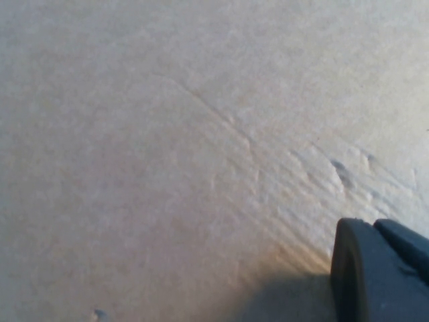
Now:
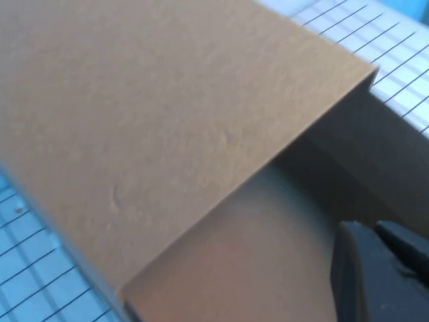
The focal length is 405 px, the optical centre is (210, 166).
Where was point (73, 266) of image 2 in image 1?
out of view
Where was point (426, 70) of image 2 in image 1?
out of view
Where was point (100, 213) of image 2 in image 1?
out of view
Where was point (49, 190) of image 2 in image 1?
out of view
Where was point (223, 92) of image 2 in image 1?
[306, 60]
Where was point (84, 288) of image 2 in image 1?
out of view
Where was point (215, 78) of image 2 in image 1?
[285, 30]
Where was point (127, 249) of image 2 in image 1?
out of view
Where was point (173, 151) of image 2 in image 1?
[232, 200]
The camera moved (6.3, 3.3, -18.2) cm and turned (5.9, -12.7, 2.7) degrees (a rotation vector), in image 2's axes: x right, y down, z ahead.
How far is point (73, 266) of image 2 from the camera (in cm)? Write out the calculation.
Match in image 1: out of view, so can't triangulate
Depth by eye ≈ 47.9 cm
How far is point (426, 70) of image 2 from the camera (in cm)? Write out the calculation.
Match in image 1: out of view, so can't triangulate
Depth by eye ≈ 69.4 cm
